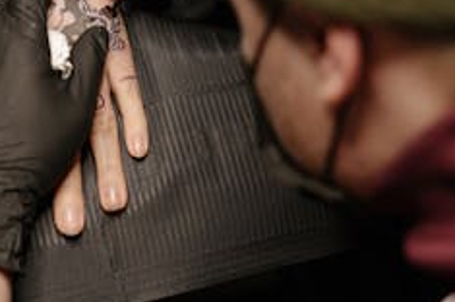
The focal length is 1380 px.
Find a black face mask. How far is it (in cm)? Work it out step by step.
Pixel: (277, 148)
Edge pixels: (270, 10), (314, 196)
Size in pixels = sqrt((314 - 270)^2 + (196 - 10)^2) = 191 px
Physical size ≈ 10.2 cm
Distance from the camera = focal length * physical size / size in pixels = 1380 * 10.2 / 191 = 73.7 cm
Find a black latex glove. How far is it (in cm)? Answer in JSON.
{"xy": [2, 109], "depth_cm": 84.2}
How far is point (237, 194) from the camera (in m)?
0.861
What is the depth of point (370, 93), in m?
0.657
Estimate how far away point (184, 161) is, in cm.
86.7
